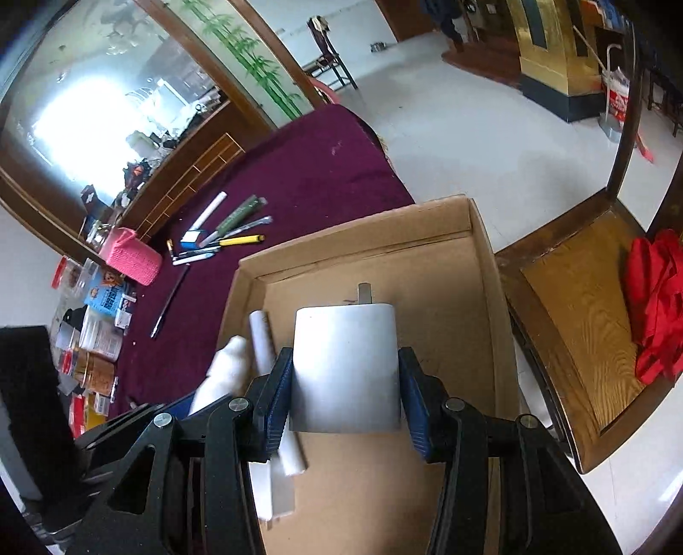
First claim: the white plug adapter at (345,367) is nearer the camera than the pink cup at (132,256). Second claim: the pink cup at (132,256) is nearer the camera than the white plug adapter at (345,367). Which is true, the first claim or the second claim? The first claim.
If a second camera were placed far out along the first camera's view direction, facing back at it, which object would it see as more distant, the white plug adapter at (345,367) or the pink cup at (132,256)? The white plug adapter.
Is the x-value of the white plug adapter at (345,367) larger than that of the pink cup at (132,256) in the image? Yes.
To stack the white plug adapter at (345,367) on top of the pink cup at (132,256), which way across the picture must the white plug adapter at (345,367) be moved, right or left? Left.
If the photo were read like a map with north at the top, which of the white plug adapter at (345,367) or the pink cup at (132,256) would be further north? The pink cup.
